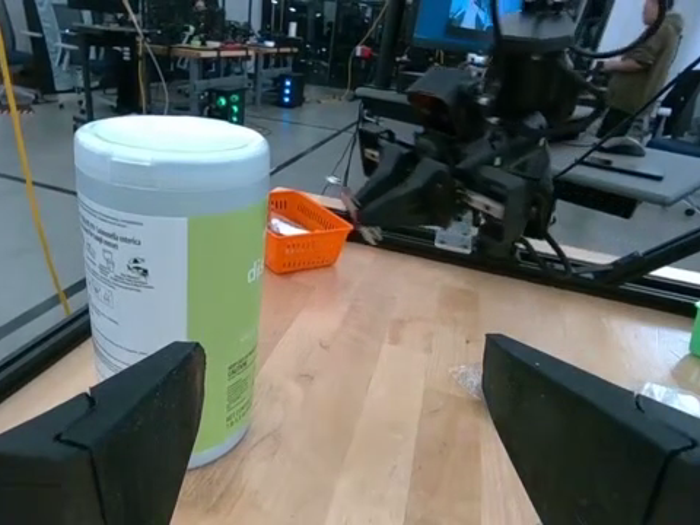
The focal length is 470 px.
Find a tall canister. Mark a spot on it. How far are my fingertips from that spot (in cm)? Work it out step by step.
Where the fingertips would meet: at (342, 350), depth ≈ 11.0 cm
Tall canister: at (174, 277), depth ≈ 24.7 cm
Forward = object depth - fingertip depth = 24.7 - 11.0 = 13.7 cm
Right of the fingertips ≈ -7.5 cm
Down from the fingertips ≈ -1.4 cm
Straight-line distance = √(forward² + right² + down²) = √(13.7² + (-7.5)² + (-1.4)²) = 15.7 cm
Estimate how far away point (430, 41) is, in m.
1.149
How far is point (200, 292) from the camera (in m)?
0.257
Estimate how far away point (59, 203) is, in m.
2.860
